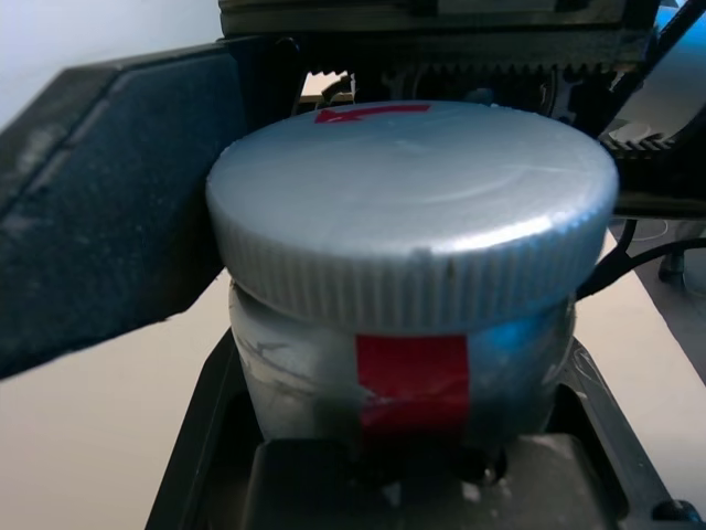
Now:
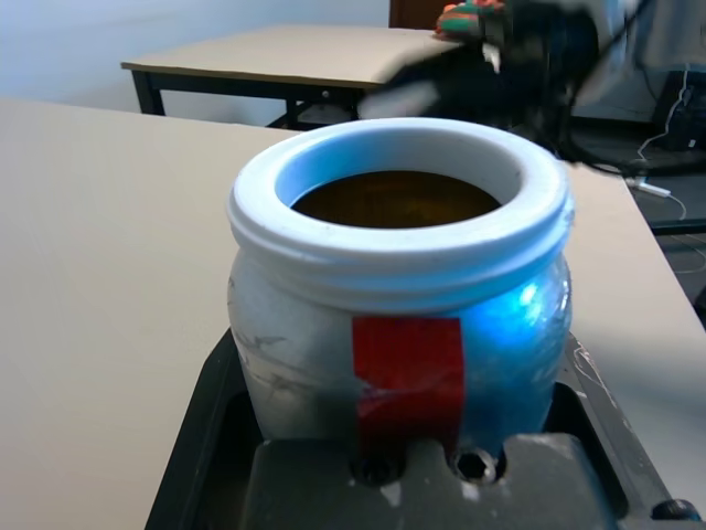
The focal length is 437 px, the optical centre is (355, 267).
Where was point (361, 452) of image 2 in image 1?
on the gripper
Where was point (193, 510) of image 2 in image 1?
on the gripper
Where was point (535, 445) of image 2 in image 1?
on the gripper
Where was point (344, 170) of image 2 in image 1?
moved
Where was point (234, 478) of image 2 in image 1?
on the gripper
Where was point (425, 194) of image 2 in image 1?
moved
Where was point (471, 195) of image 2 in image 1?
moved
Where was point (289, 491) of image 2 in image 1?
on the gripper
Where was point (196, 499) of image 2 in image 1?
on the gripper
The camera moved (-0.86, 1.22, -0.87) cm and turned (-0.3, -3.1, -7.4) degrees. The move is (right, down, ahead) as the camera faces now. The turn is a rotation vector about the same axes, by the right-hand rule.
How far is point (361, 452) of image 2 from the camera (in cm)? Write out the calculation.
Match in image 1: it moves with the camera, so can't triangulate
Depth by eye ≈ 6.7 cm
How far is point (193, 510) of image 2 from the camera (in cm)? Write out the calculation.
Match in image 1: it moves with the camera, so can't triangulate
Depth by eye ≈ 6.4 cm
